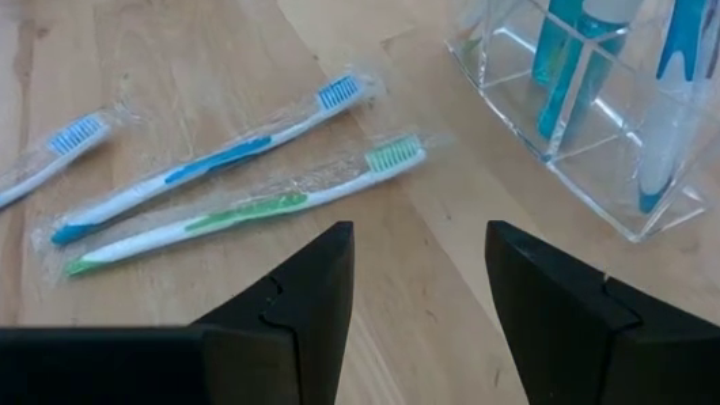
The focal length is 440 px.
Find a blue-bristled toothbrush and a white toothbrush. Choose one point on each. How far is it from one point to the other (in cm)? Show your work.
Blue-bristled toothbrush: pixel (340, 94), depth ≈ 26.3 cm
White toothbrush: pixel (86, 132), depth ≈ 25.4 cm
Difference across the image ≈ 14.9 cm
Depth difference = 26.3 − 25.4 = 0.9 cm
Straight-line distance = √(difference across the image² + depth difference²) = √(14.9² + 0.9²) = 14.9 cm
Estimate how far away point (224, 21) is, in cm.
34.6
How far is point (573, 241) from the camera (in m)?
0.21
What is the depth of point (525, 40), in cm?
30.5
